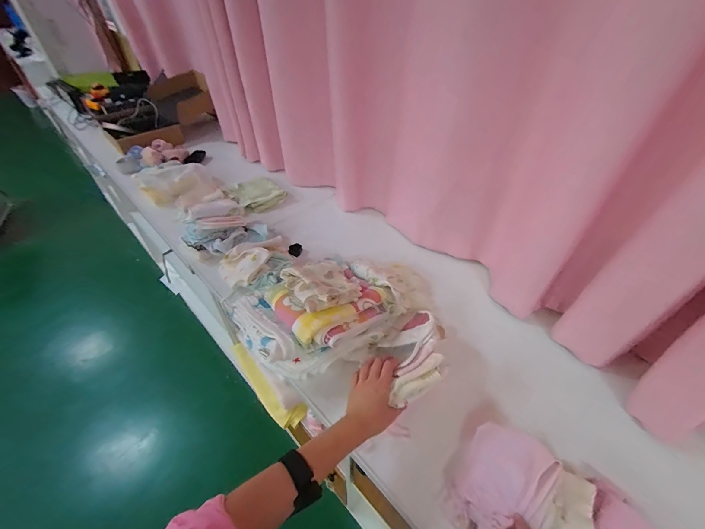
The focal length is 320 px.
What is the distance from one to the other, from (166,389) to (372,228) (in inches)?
59.69

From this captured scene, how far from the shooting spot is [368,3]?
0.666 metres

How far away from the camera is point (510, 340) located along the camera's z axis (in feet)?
2.297

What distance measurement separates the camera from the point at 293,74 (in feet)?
3.180

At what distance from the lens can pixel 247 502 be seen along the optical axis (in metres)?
0.379

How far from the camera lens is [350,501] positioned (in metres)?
1.177

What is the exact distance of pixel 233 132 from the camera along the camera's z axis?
1.320 metres

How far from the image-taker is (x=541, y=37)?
0.553 m

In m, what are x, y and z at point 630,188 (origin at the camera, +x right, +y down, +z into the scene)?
(0.461, -0.126, 0.531)

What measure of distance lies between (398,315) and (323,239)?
1.312ft

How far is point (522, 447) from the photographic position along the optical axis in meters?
0.501

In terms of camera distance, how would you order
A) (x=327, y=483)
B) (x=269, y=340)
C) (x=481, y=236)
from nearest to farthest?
(x=269, y=340) < (x=481, y=236) < (x=327, y=483)

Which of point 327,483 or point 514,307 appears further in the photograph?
point 327,483

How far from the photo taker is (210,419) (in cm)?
172.1

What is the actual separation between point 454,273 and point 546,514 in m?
0.562

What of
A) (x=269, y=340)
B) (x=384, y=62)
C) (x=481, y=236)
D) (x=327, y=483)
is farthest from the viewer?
(x=327, y=483)

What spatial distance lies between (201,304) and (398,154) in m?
1.569

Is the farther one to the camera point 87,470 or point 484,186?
point 87,470

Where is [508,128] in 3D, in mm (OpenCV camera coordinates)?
(325, -283, 668)

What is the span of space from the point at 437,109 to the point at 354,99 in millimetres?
214

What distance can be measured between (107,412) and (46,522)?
0.429 meters

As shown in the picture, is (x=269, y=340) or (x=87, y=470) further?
(x=87, y=470)

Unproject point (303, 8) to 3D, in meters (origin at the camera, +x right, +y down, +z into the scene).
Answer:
(-0.133, -0.695, 0.871)
